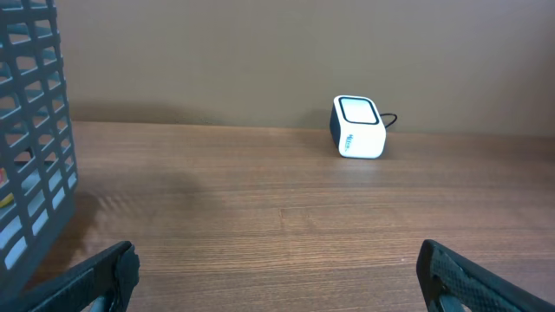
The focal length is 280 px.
Suppose you drive the end effector forward by 28 cm. Would you still come up short of the basket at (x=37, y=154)? (Y/N)

N

Should the end effector go left or right so it's aligned with the basket?

Left, that's it.

